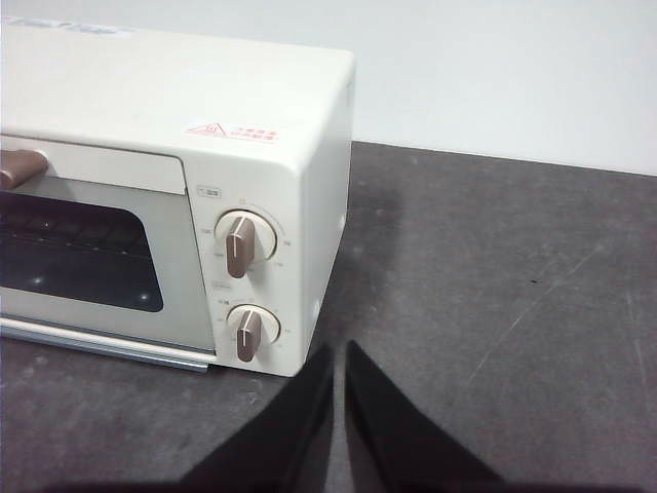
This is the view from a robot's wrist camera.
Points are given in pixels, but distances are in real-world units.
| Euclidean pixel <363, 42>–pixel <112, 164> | 488mm |
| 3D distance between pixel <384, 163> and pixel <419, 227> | 164mm |
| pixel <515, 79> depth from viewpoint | 646mm |
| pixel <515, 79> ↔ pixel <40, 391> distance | 653mm |
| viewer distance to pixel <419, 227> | 552mm |
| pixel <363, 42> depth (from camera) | 650mm |
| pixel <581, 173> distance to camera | 685mm |
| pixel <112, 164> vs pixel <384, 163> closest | Pixel <112, 164> |
